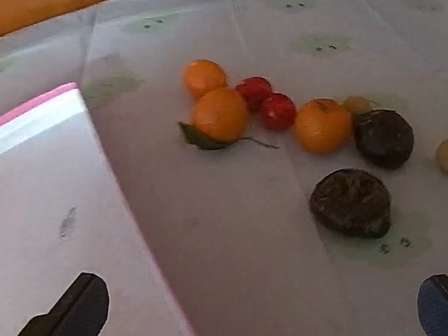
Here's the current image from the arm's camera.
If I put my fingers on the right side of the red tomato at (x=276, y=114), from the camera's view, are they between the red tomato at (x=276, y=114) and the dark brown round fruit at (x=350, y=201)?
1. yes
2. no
1
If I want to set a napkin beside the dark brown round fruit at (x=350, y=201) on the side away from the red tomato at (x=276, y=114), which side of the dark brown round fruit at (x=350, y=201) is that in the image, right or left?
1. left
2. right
2
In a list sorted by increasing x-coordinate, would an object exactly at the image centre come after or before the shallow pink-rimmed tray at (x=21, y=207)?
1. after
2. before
1
